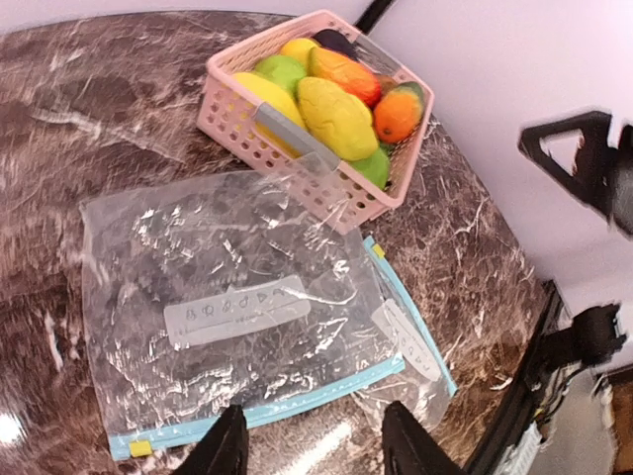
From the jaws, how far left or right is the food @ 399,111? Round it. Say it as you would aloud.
right: ten centimetres
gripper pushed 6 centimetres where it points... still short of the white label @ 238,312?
yes
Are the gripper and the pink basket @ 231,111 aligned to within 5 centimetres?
no
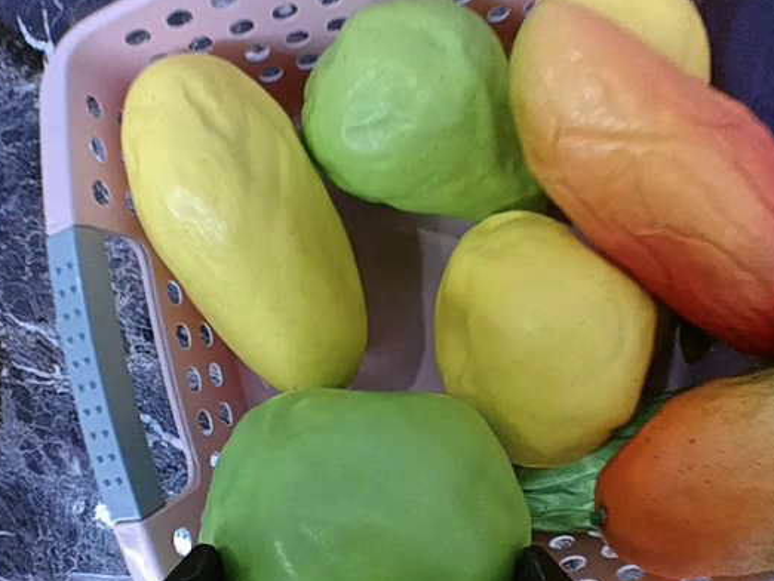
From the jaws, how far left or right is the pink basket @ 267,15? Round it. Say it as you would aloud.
left: three centimetres
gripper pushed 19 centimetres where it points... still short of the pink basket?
no
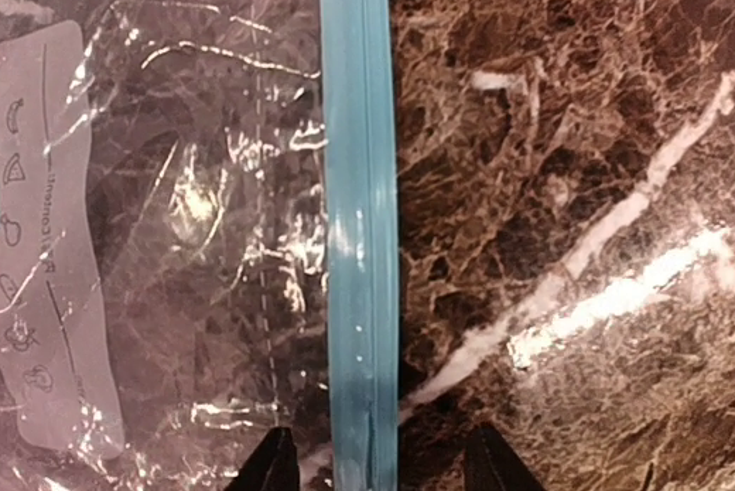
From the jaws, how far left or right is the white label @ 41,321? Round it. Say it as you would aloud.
left: nine centimetres
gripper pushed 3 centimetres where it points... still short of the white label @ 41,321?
no
